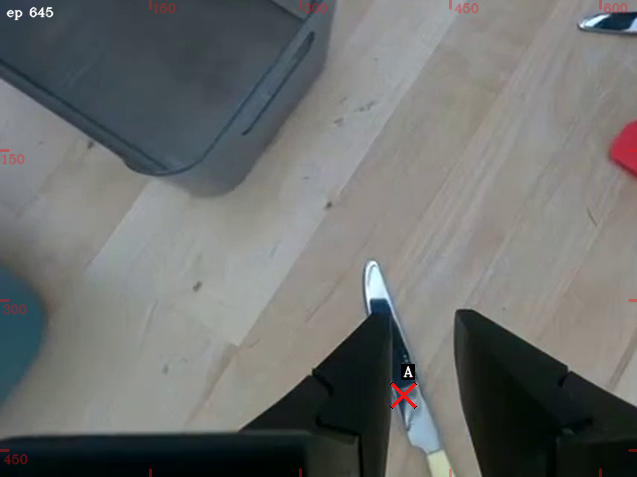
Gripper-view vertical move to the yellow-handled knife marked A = down
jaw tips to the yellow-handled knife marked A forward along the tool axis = 12.2 centimeters
